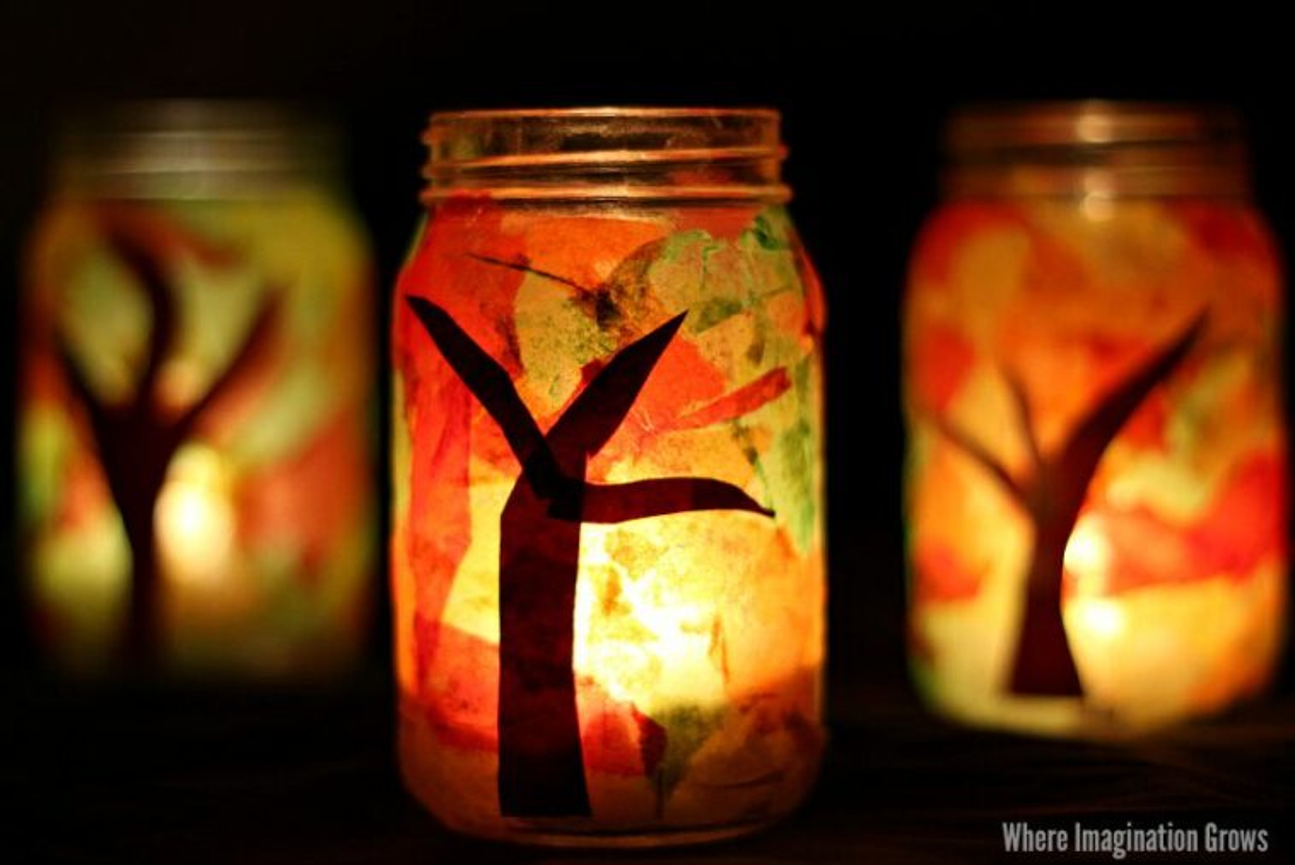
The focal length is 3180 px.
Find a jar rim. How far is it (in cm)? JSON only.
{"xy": [607, 154], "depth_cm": 73.8}
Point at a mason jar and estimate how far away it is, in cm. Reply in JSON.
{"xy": [607, 477], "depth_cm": 73.0}
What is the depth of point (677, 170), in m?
0.743
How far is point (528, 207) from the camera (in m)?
0.744
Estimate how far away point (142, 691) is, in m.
0.889
